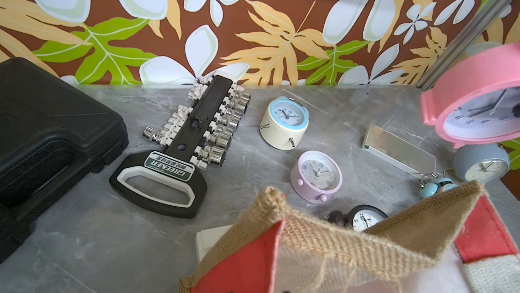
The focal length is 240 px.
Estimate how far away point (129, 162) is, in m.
0.351
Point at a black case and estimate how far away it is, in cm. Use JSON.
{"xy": [16, 134], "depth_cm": 27.8}
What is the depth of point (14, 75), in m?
0.320
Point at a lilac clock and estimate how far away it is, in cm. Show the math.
Position in the image: (316, 172)
Opposite edges: (296, 163), (335, 191)
Apparent span = √((335 − 296)² + (191 − 163)²) = 48 px
Actual span ≈ 8.0 cm
Depth = focal length × actual span / apparent span = 240 × 8.0 / 48 = 40.0 cm
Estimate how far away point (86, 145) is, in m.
0.299
